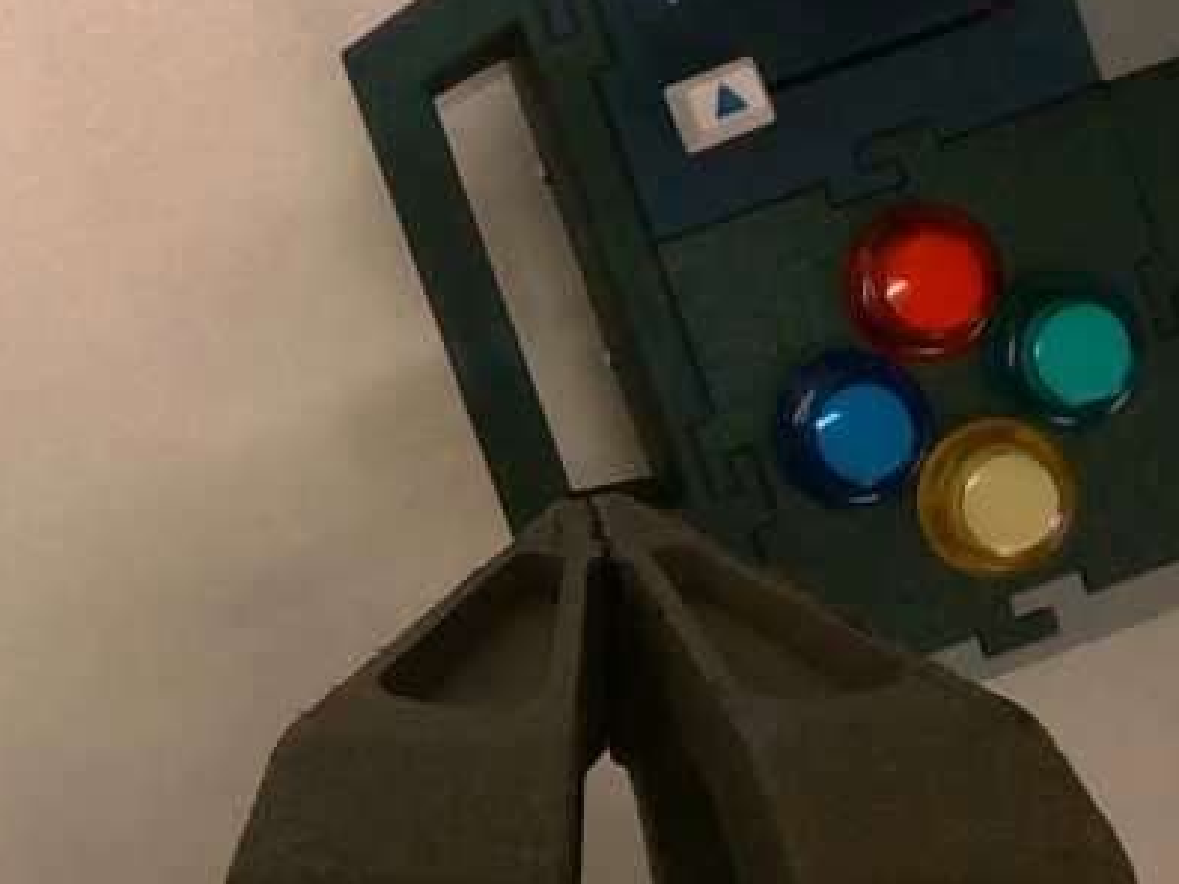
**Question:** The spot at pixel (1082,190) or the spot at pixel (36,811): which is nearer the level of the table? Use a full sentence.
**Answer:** Of the spot at pixel (1082,190) and the spot at pixel (36,811), the spot at pixel (36,811) is lower.

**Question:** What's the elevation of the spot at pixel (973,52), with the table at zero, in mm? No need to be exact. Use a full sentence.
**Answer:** Measured up from the table, the spot at pixel (973,52) is at 86 mm.

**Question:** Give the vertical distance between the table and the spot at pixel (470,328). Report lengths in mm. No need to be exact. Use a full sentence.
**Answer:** Measured up from the table, the spot at pixel (470,328) is at 86 mm.

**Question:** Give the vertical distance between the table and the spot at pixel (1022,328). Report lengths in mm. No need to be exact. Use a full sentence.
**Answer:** Measured up from the table, the spot at pixel (1022,328) is at 92 mm.

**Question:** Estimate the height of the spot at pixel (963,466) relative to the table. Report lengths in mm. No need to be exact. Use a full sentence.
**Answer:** Measured up from the table, the spot at pixel (963,466) is at 92 mm.

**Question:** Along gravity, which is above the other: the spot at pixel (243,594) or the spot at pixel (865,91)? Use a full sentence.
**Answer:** Of the spot at pixel (243,594) and the spot at pixel (865,91), the spot at pixel (865,91) is higher.

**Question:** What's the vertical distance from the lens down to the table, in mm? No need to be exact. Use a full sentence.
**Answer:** The lens's height over the table is 351 mm.

